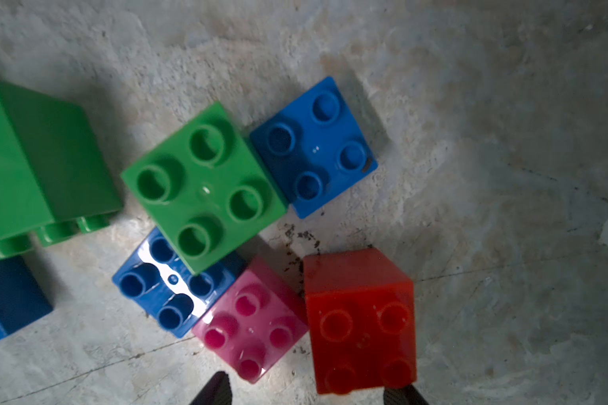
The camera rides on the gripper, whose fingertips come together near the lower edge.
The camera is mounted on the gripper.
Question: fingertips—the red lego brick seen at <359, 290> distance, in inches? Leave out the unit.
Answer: 1.8

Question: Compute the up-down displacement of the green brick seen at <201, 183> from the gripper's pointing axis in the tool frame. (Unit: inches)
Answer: 2.7 up

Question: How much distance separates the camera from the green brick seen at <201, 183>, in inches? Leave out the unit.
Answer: 2.6

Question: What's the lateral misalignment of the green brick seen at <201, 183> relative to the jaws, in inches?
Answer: 1.0 left

